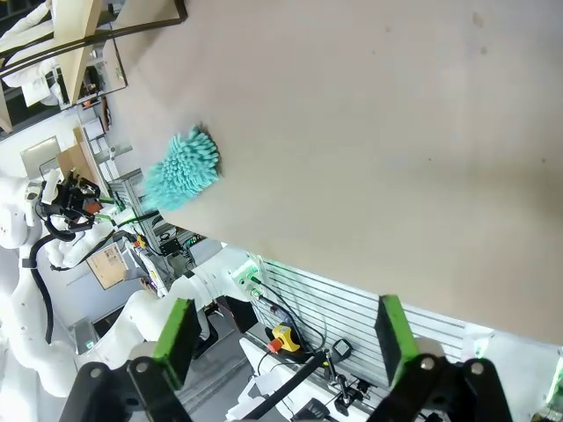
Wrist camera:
**Question:** Let me know how far beyond the surface at (515,216) the surface at (386,201) sits along the viewing direction.
a: 0.102 meters
b: 0.207 meters
**Answer:** a

**Question:** Let me know how far beyond the surface at (485,258) the surface at (522,382) sits along the viewing direction.
a: 0.089 meters
b: 0.054 meters
c: 0.147 meters
**Answer:** b

**Question:** Let me know how far beyond the surface at (519,342) the surface at (32,81) sits along the viewing direction.
a: 1.495 meters
b: 2.992 meters
c: 2.115 meters
**Answer:** b

**Question:** How far does the surface at (515,216) sit from the surface at (386,201)?
a: 0.132 meters
b: 0.189 meters
c: 0.092 meters
d: 0.064 meters
**Answer:** a

**Question:** What distance separates the surface at (354,230) from the camera?
a: 0.210 meters
b: 0.364 meters
**Answer:** b

